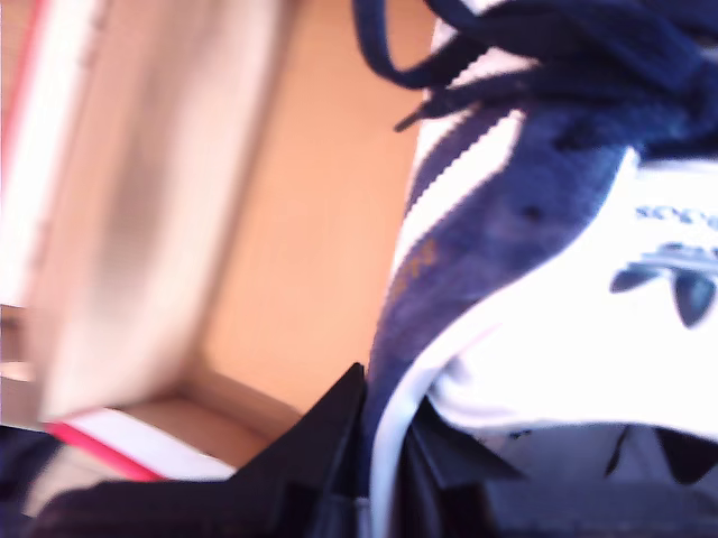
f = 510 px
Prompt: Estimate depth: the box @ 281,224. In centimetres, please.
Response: 38.0

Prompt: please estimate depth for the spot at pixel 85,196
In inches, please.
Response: 12.4

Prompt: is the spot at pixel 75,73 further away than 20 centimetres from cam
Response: Yes.

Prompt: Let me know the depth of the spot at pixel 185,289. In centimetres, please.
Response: 37.5

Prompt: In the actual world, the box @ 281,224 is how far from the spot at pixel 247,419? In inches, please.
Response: 5.8

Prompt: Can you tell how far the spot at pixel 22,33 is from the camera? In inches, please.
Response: 19.2

